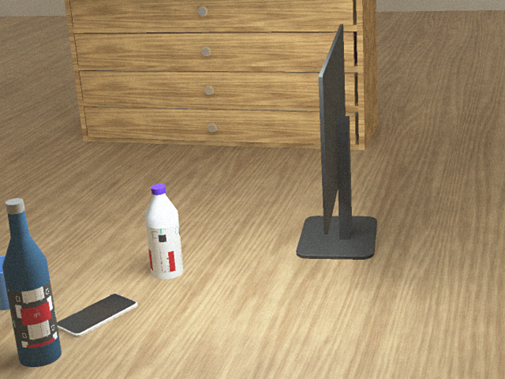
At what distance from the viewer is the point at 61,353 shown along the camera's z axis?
1591mm

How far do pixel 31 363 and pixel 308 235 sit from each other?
27.88 inches

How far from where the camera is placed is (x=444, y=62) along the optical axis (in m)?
3.509

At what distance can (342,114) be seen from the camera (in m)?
2.062

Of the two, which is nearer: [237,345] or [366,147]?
[237,345]

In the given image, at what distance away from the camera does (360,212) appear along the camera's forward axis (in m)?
2.123

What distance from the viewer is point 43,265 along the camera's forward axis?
1.514 m

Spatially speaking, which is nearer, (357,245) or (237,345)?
(237,345)

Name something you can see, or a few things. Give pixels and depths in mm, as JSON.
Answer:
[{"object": "bottle", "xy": [29, 293], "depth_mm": 1506}]

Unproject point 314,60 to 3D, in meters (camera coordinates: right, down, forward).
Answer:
(0.176, -0.366, 2.492)

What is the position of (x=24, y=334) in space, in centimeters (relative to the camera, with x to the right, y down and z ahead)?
(-39.7, 25.3, 153.4)

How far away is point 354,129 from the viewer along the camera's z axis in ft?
8.306

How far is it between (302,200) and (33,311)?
0.881m

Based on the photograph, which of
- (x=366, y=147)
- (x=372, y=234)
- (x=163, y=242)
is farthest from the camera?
(x=366, y=147)

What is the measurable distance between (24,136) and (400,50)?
66.74 inches

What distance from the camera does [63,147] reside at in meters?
2.767

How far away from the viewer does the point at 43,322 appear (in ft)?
5.033

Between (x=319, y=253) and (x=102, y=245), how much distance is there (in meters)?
0.513
